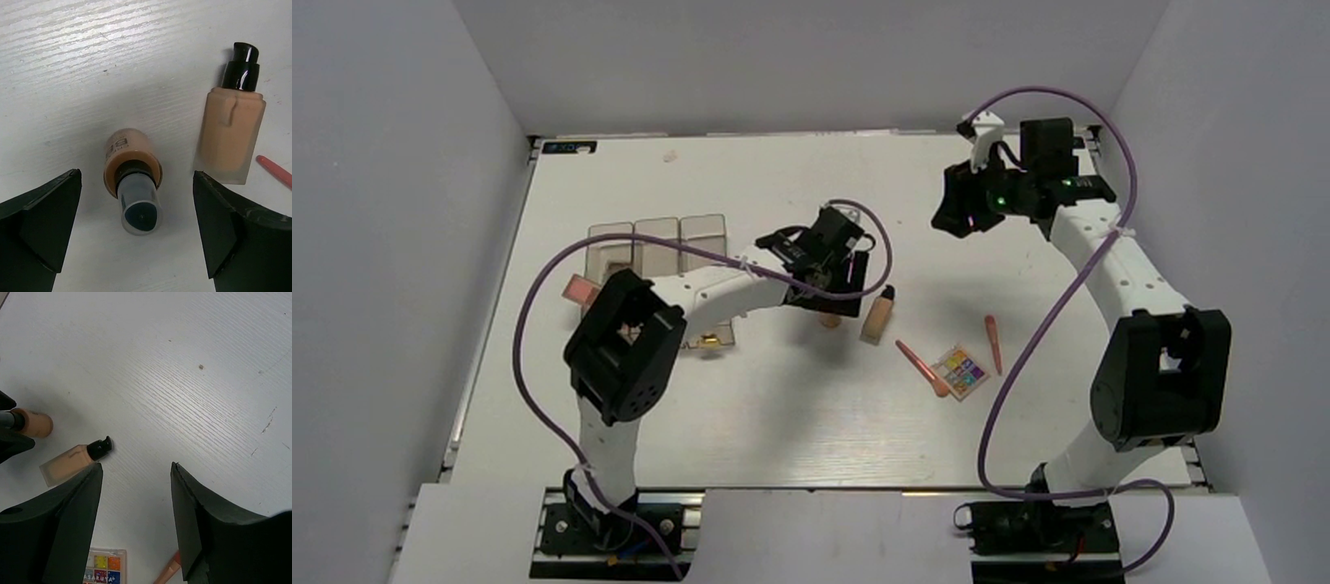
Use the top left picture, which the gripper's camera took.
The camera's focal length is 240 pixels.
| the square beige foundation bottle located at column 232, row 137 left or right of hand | right |
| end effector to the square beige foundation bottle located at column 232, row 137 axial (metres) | 0.033 |
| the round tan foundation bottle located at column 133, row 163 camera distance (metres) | 0.137 |
